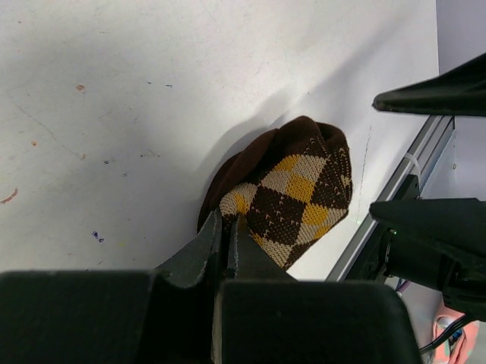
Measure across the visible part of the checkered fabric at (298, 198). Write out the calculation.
Physical span: about 4.5 cm
Edge pixels: (268, 165), (328, 231)
Span in pixels = sqrt((328 - 268)^2 + (231 - 165)^2) = 89 px
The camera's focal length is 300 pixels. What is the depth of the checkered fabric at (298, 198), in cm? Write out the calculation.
Distance from the camera = focal length * physical span / span in pixels = 300 * 4.5 / 89 = 15.2 cm
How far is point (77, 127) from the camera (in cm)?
11.7
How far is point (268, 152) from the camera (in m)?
0.169
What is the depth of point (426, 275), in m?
0.300
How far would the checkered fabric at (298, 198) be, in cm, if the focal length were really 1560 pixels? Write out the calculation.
Distance from the camera = focal length * physical span / span in pixels = 1560 * 4.5 / 89 = 78.9 cm
